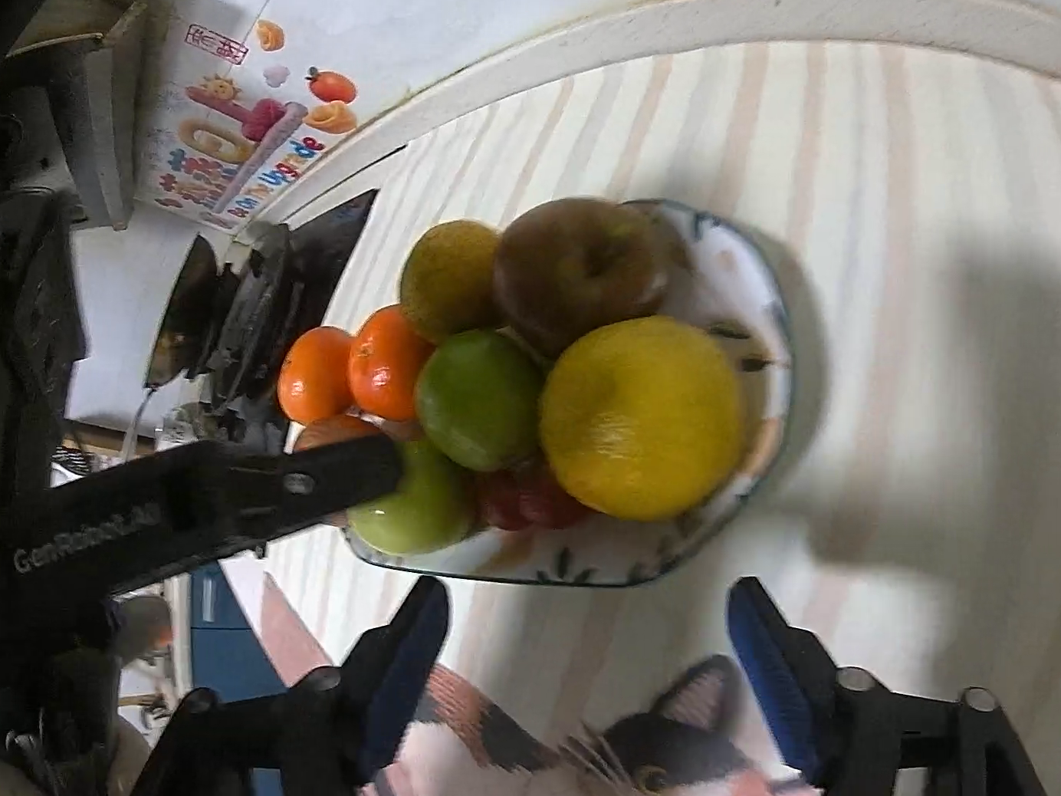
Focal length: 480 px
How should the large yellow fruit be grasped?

Gently, with a wide grip around its sides.

What's the 3D distance the striped tablecloth at (935, 246) to the brown fruit at (583, 269)?

Straight-line distance, the striped tablecloth at (935, 246) to the brown fruit at (583, 269): 0.140 m.

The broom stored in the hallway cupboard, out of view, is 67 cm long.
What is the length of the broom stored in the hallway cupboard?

67 cm

Please work out how wide the yellow citrus at (640, 419) is.

From the image, the width of the yellow citrus at (640, 419) is estimated at 0.060 m.

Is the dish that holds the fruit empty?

No, the dish is filled with fruit.

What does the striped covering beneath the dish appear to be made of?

It appears to be made of fabric.

